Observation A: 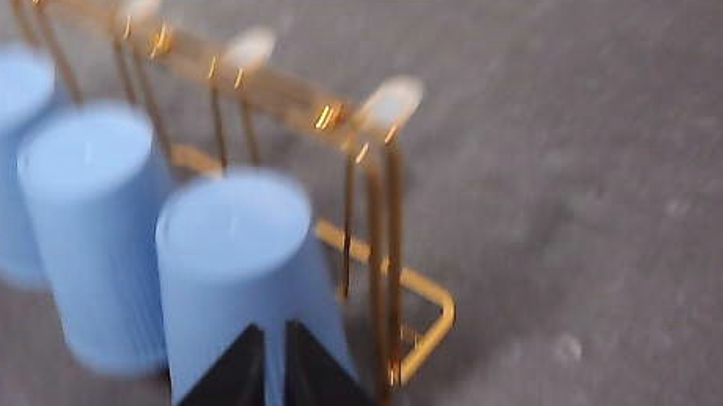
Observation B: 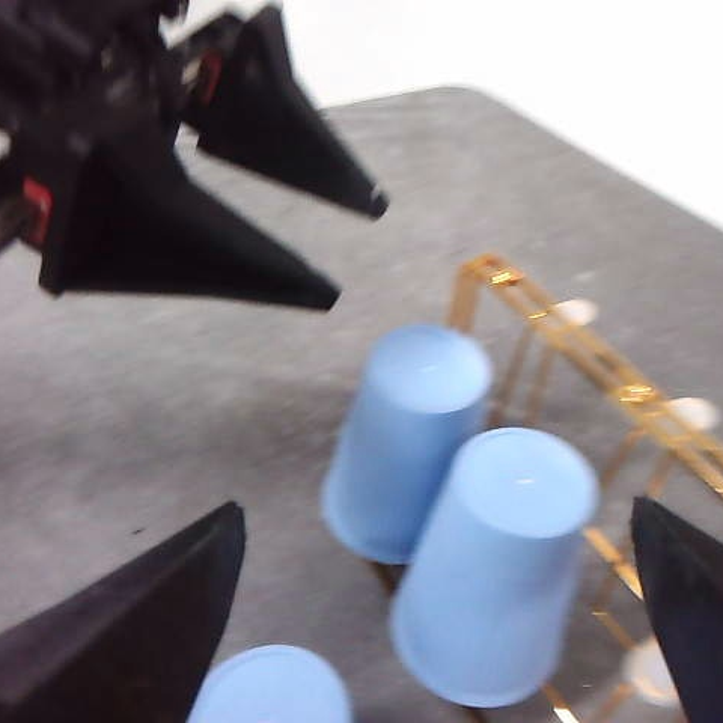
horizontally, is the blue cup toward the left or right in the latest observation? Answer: right
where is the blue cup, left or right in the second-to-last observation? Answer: left
